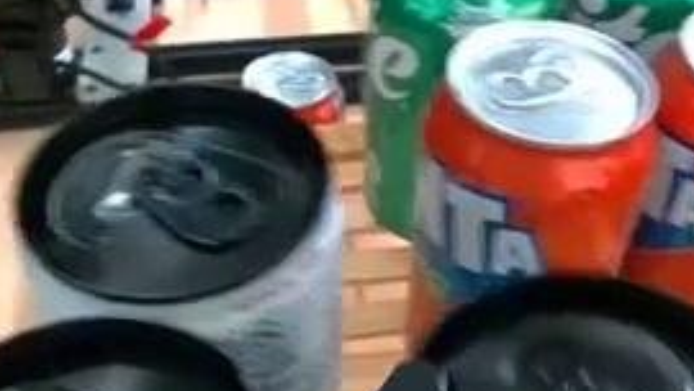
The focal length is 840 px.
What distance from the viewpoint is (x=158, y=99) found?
0.16 meters

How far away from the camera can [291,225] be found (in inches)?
5.54

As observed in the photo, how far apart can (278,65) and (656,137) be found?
325 mm

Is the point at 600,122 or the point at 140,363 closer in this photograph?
the point at 140,363

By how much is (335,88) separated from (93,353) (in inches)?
15.30

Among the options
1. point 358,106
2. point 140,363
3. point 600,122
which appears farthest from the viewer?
point 358,106

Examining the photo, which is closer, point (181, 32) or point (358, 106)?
point (358, 106)

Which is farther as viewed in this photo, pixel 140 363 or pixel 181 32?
pixel 181 32

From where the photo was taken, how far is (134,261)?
13.4 centimetres

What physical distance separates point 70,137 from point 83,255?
0.096ft

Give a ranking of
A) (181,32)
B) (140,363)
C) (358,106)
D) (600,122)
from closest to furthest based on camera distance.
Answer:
(140,363)
(600,122)
(358,106)
(181,32)

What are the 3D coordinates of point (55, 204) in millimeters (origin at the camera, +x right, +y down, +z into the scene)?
(-49, 2, 144)

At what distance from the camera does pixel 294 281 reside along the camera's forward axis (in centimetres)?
13.5

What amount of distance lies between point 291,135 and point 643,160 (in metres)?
0.11

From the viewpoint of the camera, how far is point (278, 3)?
0.80 meters

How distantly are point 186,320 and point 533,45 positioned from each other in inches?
5.67

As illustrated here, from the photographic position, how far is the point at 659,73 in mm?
239

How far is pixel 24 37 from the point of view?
0.62 m

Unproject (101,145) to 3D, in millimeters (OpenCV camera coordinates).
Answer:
(-44, -9, 154)

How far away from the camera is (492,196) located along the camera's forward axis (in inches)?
8.38

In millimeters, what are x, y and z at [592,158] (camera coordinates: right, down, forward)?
(61, -9, 207)

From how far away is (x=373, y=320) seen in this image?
317mm

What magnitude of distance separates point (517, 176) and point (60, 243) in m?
0.12
